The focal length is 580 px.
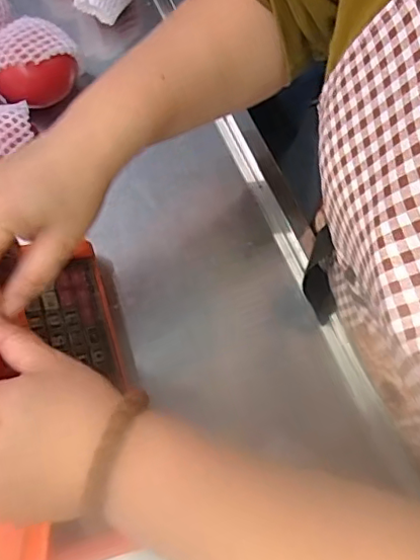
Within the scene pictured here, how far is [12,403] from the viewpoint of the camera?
1.018ft

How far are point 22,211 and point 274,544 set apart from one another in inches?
8.26

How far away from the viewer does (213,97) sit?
15.26 inches

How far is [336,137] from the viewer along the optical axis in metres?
0.278

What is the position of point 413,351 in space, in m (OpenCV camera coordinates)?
(0.077, 0.025, 0.234)

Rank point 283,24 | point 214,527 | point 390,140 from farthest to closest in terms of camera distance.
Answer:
point 283,24, point 214,527, point 390,140

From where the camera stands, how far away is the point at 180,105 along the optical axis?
36.9 centimetres

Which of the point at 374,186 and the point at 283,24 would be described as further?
the point at 283,24

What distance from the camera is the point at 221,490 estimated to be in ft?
0.981

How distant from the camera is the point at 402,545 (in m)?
0.283

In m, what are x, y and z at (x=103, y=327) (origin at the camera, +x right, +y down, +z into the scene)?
(-0.089, 0.036, 0.487)

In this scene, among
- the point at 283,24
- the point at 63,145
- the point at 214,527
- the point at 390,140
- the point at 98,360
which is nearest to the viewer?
the point at 390,140

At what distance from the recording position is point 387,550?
0.928 ft

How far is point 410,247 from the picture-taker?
235mm

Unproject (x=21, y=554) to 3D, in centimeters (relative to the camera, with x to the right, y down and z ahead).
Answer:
(-11.0, 15.4, 36.1)

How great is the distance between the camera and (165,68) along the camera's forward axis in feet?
1.169

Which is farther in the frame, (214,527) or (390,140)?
(214,527)

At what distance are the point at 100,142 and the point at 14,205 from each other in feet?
0.205

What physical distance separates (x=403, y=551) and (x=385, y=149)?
0.175 metres

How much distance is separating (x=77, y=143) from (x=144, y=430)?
164 mm

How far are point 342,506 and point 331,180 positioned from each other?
0.502 ft
